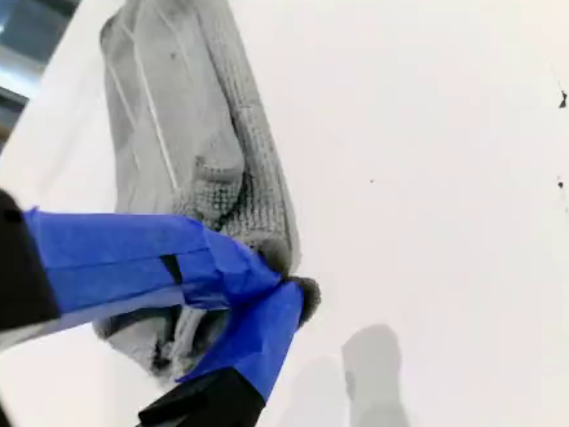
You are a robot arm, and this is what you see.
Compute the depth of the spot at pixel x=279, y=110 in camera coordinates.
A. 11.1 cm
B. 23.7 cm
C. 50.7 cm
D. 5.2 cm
B
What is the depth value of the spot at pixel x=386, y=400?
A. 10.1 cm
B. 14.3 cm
B
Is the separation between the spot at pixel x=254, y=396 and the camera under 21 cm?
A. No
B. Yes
B
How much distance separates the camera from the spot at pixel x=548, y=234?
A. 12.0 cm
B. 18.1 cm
A
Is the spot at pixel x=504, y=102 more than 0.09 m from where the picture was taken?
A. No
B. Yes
B
